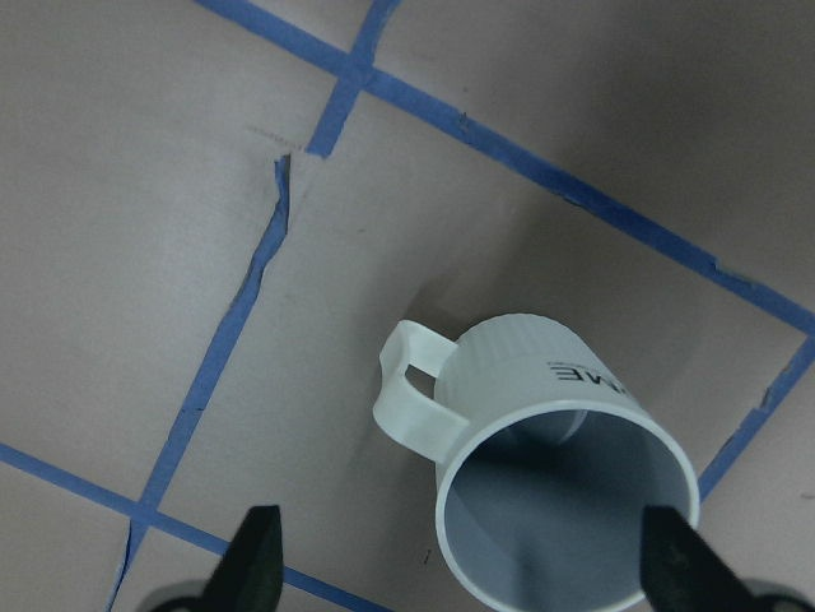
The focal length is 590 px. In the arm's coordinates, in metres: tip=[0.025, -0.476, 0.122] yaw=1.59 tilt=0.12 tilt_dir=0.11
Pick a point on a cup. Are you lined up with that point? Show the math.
Cup: pixel (550, 459)
Where the gripper would land: (450, 477)
Gap right in the image ≈ 0.052 m
Gap up in the image ≈ -0.042 m (measured parallel to the ground, though from here the point appears above the landing spot)
Image right, in the arm's axes = (cos(yaw), sin(yaw)) = (cos(1.59), sin(1.59)) = (-0.019, 1.000)
Image up, in the arm's axes = (-sin(yaw), cos(yaw)) = (-1.000, -0.019)
Move = gap right × image right + gap up × image up = 0.052 × (-0.019, 1.000) + (-0.042) × (-1.000, -0.019) = (0.041, 0.053) m
Target = tip + move = (0.025, -0.476) + (0.041, 0.053) = (0.066, -0.423) m
Length of the move = √(0.041² + 0.053²) = 0.067 m
Lined up (within 0.02 m)? 0.067 ≥ 0.02, so no
